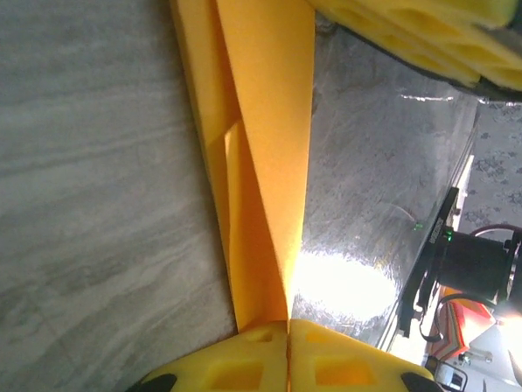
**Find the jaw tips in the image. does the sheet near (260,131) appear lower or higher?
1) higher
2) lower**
1) higher

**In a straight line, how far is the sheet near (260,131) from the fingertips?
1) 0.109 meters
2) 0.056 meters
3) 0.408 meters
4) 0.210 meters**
2) 0.056 meters

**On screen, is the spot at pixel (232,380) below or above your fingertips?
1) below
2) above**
1) below

